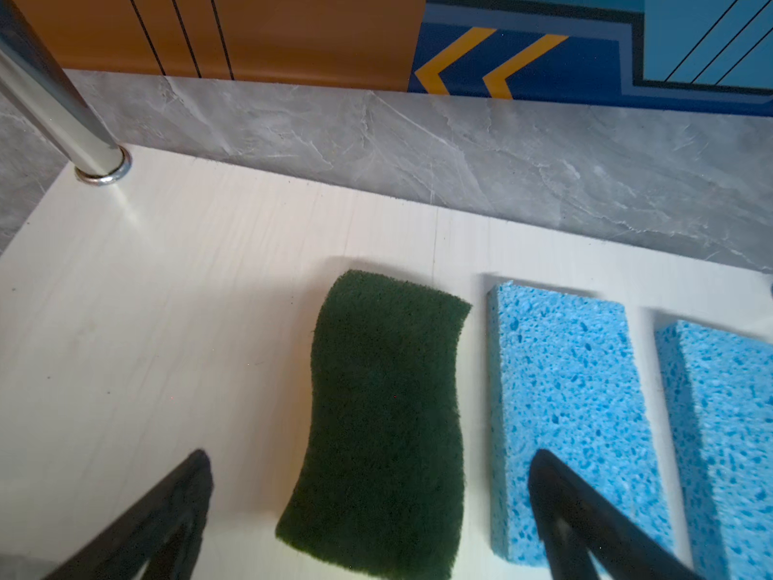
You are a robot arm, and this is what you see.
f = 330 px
Input: In a copy of this image mirrored top-to-bottom, is the blue sponge at pixel (565, 389) to the left or right of the dark-green sponge at pixel (375, 508)? Answer in JSON.
Output: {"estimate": "right"}
Input: With left and right reversed by mistake, which of the dark-green sponge at pixel (375, 508) or the blue sponge at pixel (565, 389) would be picked as 'the one on the right'? Answer in JSON.
Output: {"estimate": "the dark-green sponge"}
